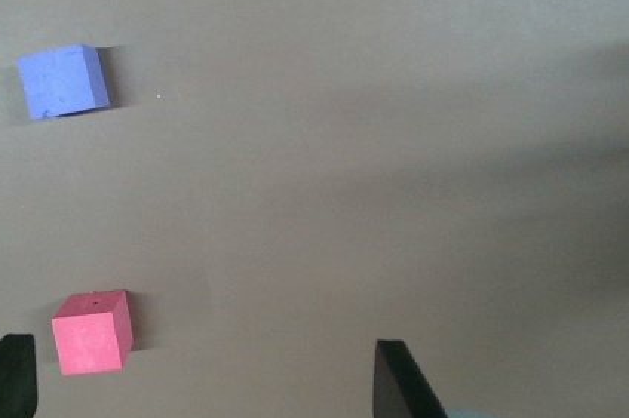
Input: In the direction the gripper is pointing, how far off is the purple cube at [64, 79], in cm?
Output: 36.8 cm
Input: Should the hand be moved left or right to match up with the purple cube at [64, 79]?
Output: left
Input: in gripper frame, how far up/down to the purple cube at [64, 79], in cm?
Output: up 9.9 cm
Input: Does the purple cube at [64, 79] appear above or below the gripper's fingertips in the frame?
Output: above
